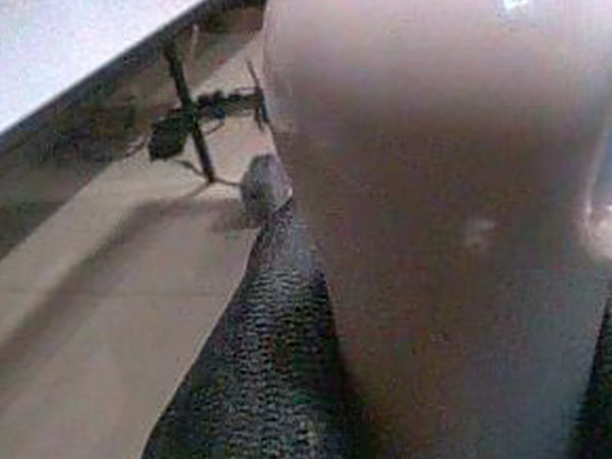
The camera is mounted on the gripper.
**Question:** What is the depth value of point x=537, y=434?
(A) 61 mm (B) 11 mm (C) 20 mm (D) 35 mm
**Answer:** (A) 61 mm

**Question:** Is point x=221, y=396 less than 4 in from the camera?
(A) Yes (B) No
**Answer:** (A) Yes

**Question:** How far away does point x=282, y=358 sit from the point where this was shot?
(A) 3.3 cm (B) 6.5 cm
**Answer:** (B) 6.5 cm

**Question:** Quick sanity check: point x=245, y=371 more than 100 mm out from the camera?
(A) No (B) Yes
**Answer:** (A) No

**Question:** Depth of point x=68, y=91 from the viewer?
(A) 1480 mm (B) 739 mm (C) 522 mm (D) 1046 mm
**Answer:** (B) 739 mm

